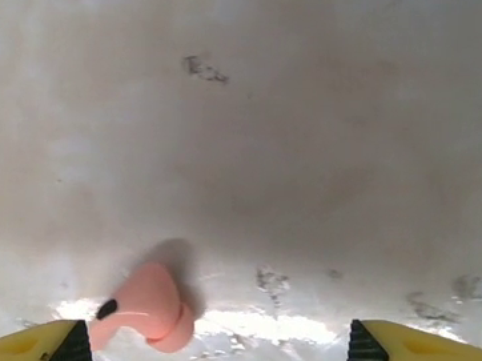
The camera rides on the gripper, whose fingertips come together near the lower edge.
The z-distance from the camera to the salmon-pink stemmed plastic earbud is 12.4 cm.
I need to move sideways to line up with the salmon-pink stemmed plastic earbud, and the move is 1.7 cm left.
